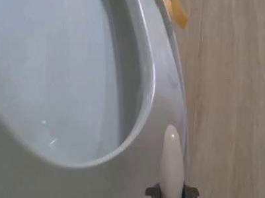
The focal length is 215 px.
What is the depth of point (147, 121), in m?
0.248
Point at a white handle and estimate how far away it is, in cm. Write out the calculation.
Location: (170, 167)
Endpoints: (160, 171), (183, 171)
Span in the image = 183 - 160 = 23 px
Actual span ≈ 2.0 cm
Distance = focal length · actual span / span in the image = 215 · 2.0 / 23 = 18.7 cm
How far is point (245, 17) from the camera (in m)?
0.659
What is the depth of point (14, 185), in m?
0.147
